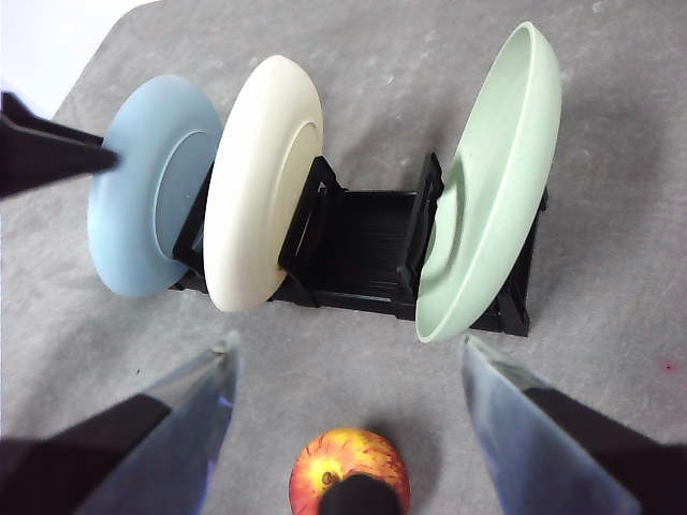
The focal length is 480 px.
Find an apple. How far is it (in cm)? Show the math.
Pixel: (341, 453)
Endpoints: (292, 471), (406, 471)
Size in the image = 406 − 292 = 114 px
True size ≈ 7.1 cm
Depth = focal length × true size / size in the image = 480 × 7.1 / 114 = 29.9 cm
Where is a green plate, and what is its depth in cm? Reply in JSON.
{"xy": [526, 86], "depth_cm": 21.6}
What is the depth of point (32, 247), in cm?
65.7
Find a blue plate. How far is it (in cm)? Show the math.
Pixel: (165, 131)
Endpoints: (122, 295), (176, 77)
Size in the image = √((176 − 122)² + (295 − 77)²) = 225 px
True size ≈ 17.9 cm
Depth = focal length × true size / size in the image = 480 × 17.9 / 225 = 38.2 cm
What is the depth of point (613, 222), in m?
0.35
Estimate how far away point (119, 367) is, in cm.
49.1
